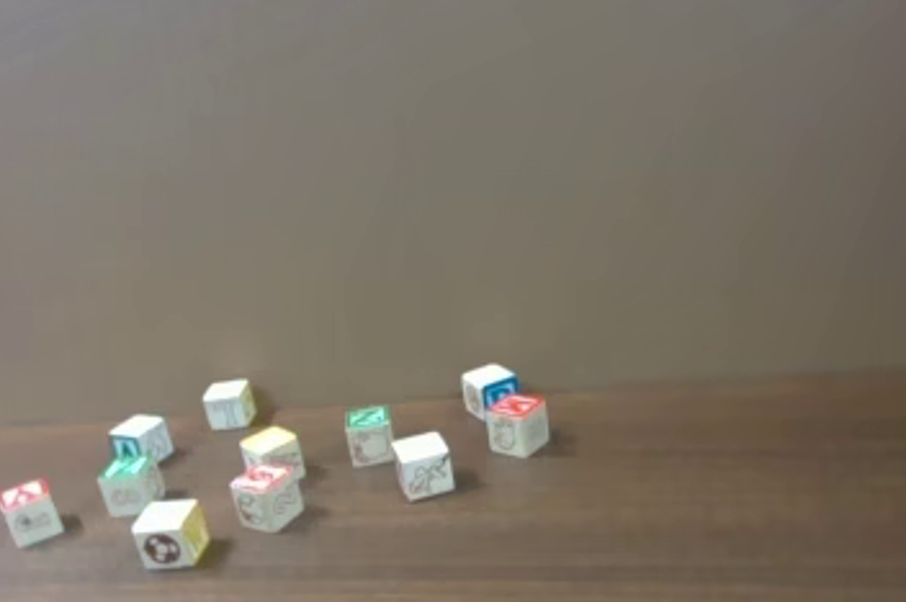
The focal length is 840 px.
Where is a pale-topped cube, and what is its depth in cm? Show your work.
Position in the image: (173, 538)
Opposite edges: (135, 537), (207, 531)
Apparent size = sqrt((207 - 135)^2 + (537 - 531)^2) = 72 px
Physical size ≈ 4.0 cm
Distance = focal length * physical size / apparent size = 840 * 4.0 / 72 = 46.7 cm
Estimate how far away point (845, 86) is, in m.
0.517
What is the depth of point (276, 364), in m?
0.670
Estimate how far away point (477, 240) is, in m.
0.598
